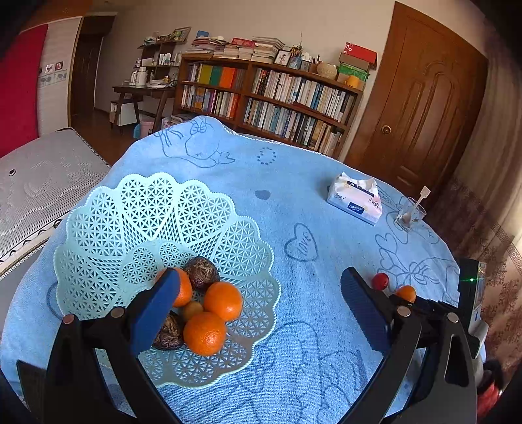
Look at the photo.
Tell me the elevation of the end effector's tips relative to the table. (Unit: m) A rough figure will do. 0.10m
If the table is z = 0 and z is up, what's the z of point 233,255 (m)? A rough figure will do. 0.02m
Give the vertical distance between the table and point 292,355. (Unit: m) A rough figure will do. 0.00m
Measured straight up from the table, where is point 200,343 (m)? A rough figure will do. 0.04m
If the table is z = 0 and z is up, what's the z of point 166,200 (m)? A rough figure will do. 0.05m
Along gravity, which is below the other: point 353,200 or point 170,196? Point 353,200
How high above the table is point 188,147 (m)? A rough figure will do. 0.04m
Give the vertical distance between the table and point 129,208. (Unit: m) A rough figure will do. 0.05m
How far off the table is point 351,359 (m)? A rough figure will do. 0.00m
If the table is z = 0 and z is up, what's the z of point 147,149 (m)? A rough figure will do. 0.05m
